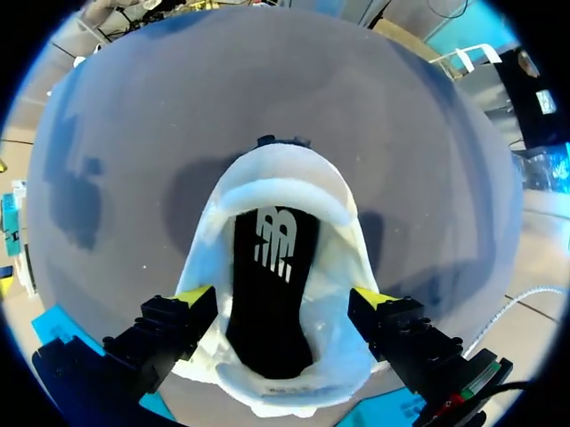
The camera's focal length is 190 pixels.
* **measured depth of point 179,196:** 0.165 m
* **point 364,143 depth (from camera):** 0.171 m
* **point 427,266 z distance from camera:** 0.189 m
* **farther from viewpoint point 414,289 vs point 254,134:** point 414,289
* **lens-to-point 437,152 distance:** 0.177 m
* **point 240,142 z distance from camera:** 0.164 m
